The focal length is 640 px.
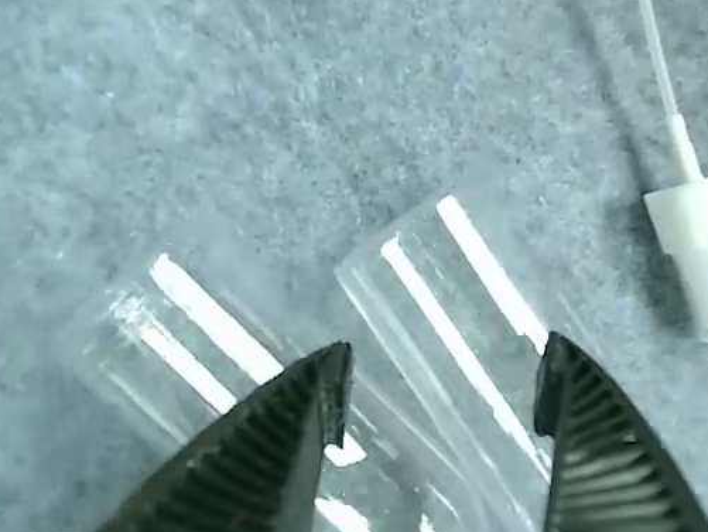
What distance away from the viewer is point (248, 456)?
10.0cm

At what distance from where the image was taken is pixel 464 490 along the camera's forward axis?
16.0 centimetres

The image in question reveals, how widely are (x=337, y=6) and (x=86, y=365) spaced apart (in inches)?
4.10

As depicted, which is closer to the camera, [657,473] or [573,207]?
[657,473]

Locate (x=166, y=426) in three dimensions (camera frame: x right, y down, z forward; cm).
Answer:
(-4.4, 3.8, 15.8)

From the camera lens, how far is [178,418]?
158 mm

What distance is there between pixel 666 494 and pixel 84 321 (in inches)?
5.04

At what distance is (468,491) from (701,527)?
85 millimetres

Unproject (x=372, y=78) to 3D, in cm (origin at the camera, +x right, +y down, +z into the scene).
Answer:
(0.5, -4.6, 15.7)

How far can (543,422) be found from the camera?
116 millimetres

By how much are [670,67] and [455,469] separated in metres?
0.117

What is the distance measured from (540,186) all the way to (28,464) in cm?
13.9

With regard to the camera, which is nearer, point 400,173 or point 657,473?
point 657,473

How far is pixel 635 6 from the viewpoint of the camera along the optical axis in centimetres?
15.7

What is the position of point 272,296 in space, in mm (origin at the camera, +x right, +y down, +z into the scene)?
(-20, 7, 158)

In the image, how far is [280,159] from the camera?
0.157 meters

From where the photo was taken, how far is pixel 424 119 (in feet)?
0.518

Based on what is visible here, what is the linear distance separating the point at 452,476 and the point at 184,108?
0.111 meters

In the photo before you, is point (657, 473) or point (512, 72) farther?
point (512, 72)

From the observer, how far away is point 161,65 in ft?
0.506

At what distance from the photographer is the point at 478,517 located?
0.160m
